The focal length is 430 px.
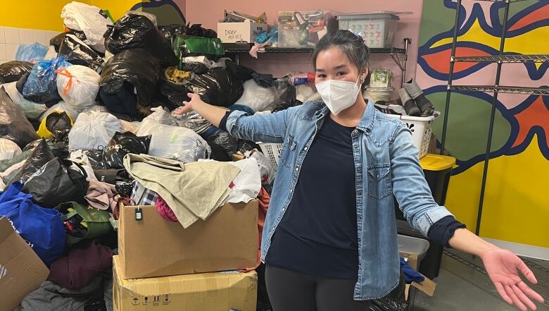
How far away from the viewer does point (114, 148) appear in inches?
103

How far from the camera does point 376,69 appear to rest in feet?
10.7

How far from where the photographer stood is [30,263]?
6.50 ft

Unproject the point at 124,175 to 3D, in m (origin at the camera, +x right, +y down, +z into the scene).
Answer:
(-0.85, 0.11, 2.47)

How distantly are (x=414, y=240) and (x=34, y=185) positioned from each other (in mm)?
2004

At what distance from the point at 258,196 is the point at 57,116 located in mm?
1749

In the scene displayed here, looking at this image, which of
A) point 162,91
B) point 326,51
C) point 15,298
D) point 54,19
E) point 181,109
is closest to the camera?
point 326,51

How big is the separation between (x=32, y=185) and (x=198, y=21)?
273cm

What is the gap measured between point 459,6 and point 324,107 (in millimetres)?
2227

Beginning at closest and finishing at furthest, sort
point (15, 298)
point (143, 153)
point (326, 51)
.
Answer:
1. point (326, 51)
2. point (15, 298)
3. point (143, 153)

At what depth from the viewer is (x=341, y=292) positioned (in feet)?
4.02

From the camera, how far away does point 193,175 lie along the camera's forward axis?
2006mm

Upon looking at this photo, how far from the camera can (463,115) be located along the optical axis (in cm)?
332

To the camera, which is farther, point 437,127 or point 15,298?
point 437,127

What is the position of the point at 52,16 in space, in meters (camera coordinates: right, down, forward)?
(-2.11, -1.32, 4.11)

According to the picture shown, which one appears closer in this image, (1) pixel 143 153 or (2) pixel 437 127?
(1) pixel 143 153

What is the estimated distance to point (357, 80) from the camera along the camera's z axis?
4.21 ft

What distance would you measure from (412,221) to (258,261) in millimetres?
1213

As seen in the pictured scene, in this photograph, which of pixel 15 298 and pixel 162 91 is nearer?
pixel 15 298

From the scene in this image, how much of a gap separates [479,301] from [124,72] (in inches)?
109

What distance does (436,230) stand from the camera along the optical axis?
40.3 inches

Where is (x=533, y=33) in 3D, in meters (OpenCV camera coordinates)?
(1.83, -0.86, 3.05)

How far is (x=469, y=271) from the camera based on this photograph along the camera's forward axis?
119 inches
